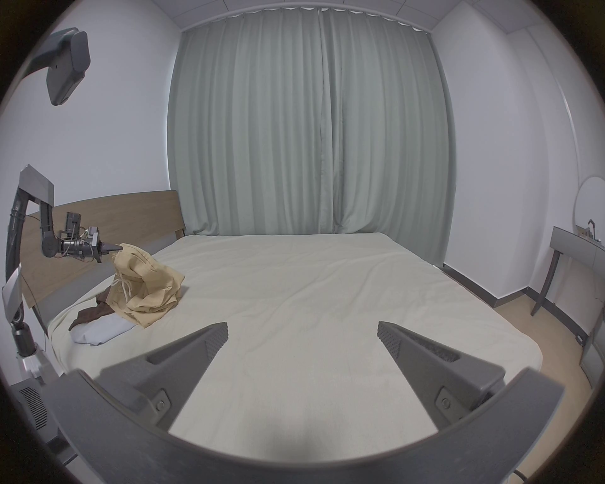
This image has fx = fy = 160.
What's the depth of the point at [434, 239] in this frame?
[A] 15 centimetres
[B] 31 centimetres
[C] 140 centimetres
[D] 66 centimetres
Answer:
C
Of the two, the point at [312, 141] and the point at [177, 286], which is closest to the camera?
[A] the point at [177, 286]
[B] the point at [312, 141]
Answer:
A
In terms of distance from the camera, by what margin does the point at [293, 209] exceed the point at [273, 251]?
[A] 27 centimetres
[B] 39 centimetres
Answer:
B
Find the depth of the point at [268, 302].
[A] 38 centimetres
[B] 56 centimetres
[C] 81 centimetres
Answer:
B
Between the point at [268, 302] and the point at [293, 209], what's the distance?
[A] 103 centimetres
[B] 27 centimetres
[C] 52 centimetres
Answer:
A
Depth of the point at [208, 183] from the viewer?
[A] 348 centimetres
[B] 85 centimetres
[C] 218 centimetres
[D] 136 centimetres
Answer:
D
